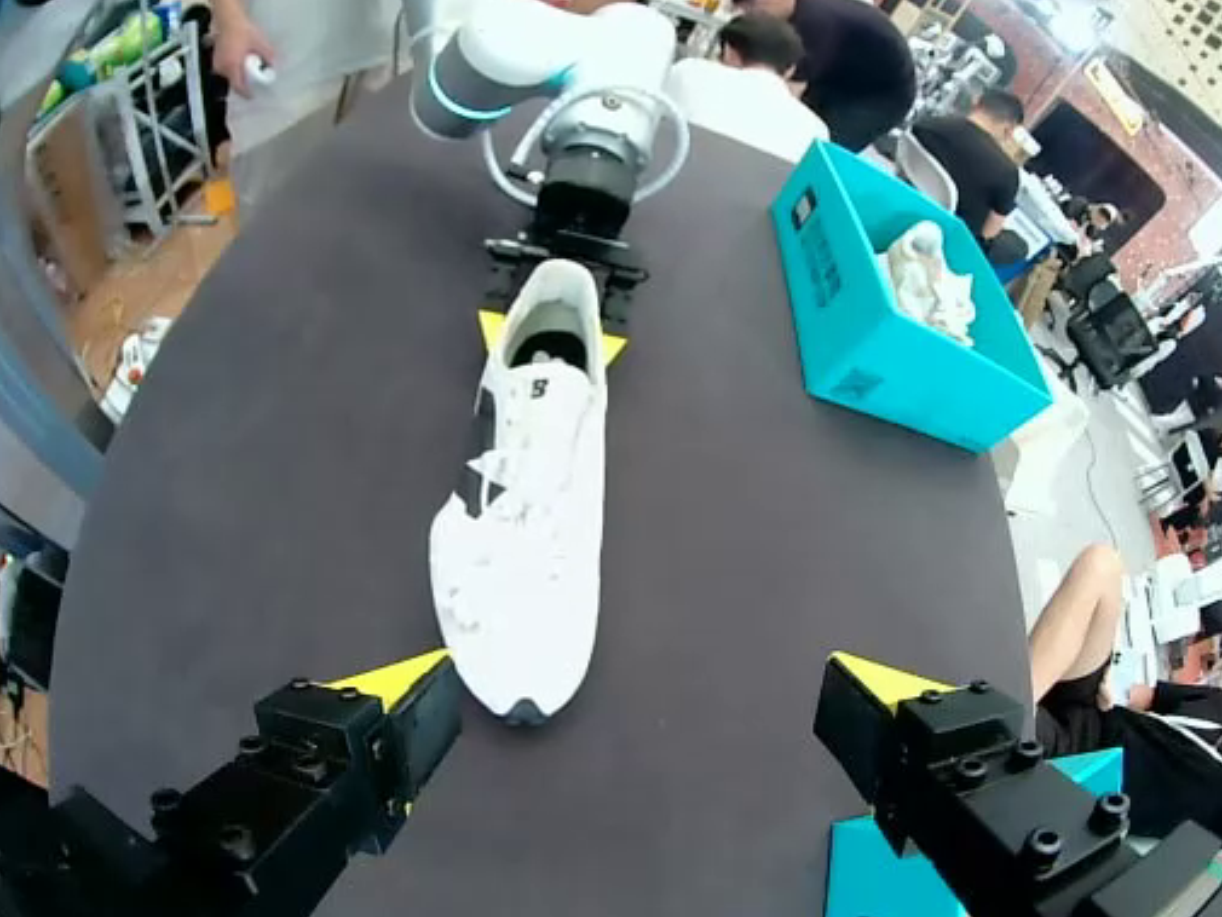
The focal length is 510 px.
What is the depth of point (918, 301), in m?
0.560
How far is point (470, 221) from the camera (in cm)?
47.1
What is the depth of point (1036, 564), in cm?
178.7
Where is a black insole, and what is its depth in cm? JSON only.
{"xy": [562, 347], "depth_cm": 37.0}
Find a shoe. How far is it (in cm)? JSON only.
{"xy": [519, 528], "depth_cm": 27.8}
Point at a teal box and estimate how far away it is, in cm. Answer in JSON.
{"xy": [879, 364], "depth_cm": 44.9}
